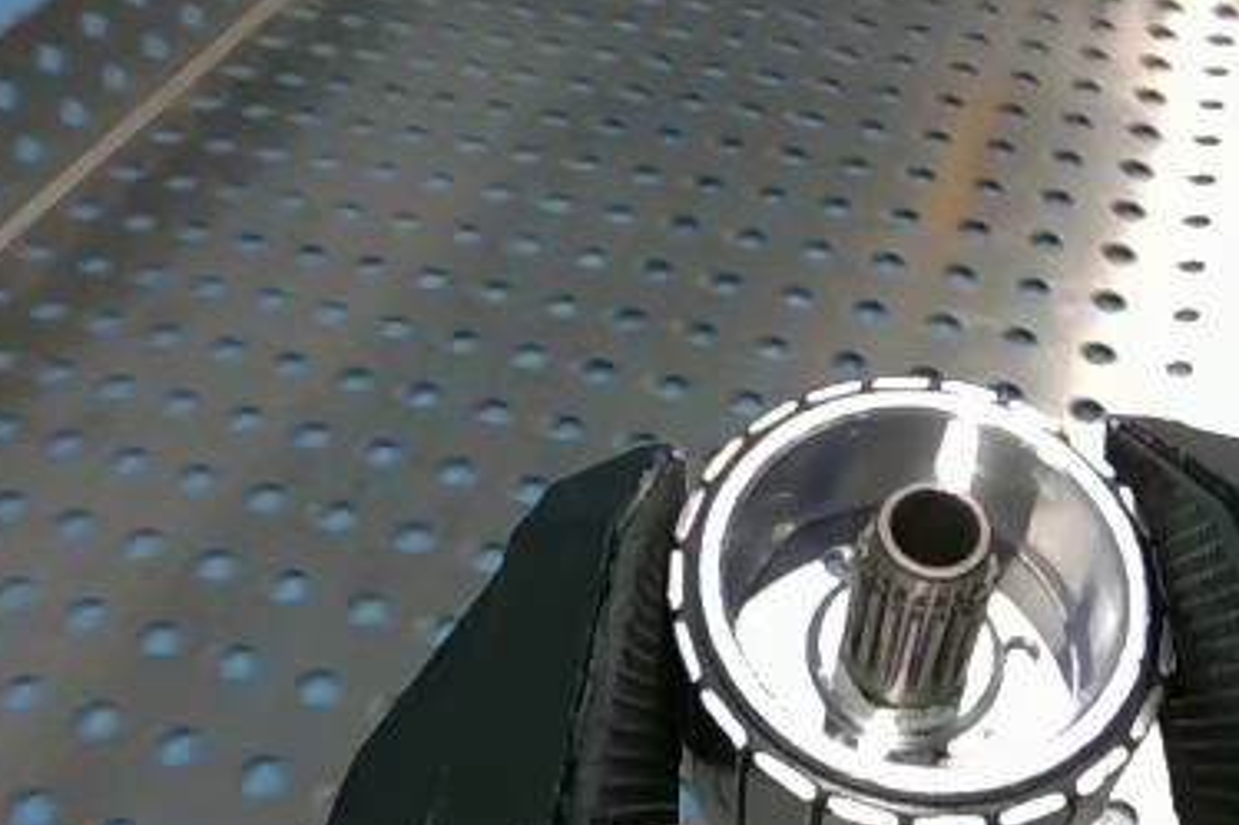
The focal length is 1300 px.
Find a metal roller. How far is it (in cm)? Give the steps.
Location: (919, 660)
Opposite edges: (692, 679), (1162, 624)
Size in the image = √((1162 - 692)² + (679 - 624)²) = 473 px
Physical size ≈ 3.1 cm
Depth = focal length · physical size / size in the image = 1300 · 3.1 / 473 = 8.5 cm
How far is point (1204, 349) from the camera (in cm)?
26.4
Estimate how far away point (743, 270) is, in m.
0.28
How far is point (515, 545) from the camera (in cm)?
8.2
